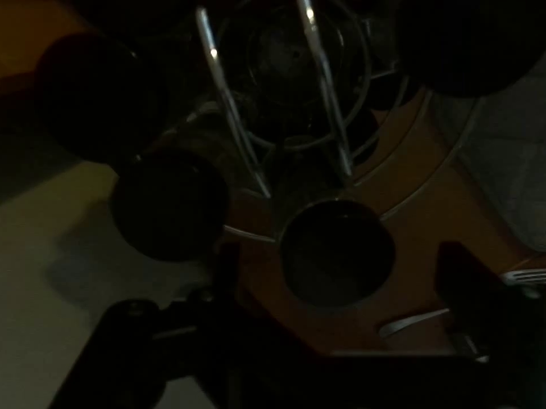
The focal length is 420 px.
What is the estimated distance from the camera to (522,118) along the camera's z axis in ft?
1.156

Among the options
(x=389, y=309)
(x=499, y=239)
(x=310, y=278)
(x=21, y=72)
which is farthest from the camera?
(x=389, y=309)

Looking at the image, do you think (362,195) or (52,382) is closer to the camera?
(52,382)

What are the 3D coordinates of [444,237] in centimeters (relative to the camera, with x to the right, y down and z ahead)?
(16.6, 3.2, 40.7)

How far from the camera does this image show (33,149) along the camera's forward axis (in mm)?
344

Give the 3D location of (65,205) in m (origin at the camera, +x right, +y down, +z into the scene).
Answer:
(-0.169, 0.001, 0.337)

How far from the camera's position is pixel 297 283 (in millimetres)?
165

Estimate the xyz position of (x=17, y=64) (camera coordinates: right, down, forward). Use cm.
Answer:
(-13.3, -7.3, 21.5)

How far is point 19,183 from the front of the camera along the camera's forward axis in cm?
30.9

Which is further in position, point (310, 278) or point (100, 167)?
point (100, 167)

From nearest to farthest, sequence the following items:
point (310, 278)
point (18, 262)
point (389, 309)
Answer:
point (310, 278)
point (18, 262)
point (389, 309)

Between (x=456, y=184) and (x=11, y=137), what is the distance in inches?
15.09

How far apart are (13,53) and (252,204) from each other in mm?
238

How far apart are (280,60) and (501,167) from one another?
214mm

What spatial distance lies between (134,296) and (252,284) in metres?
0.138

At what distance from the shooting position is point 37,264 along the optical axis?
11.11 inches

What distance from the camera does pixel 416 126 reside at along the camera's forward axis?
1.187ft

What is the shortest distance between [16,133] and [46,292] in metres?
0.146

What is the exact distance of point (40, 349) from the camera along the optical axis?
25.1 cm

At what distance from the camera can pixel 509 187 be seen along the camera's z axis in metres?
0.376

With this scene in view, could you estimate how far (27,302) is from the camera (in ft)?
0.854

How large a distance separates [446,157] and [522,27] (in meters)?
0.244

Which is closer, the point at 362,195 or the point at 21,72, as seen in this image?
the point at 21,72
